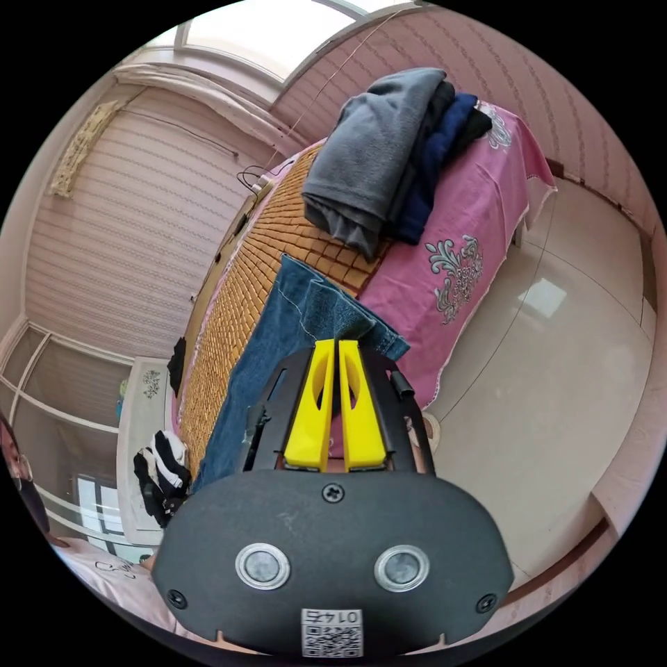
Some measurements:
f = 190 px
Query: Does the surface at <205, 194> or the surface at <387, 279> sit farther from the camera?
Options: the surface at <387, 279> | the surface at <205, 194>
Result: the surface at <205, 194>
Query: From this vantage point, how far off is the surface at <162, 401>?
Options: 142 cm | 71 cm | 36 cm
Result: 142 cm
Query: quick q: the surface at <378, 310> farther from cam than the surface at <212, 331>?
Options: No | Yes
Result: No
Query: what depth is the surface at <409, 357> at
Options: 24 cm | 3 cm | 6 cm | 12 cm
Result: 24 cm
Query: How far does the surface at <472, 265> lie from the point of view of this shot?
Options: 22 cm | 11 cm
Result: 22 cm
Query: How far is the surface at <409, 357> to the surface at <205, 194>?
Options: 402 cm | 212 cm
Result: 212 cm
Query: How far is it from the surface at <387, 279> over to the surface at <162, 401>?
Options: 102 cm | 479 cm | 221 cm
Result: 221 cm
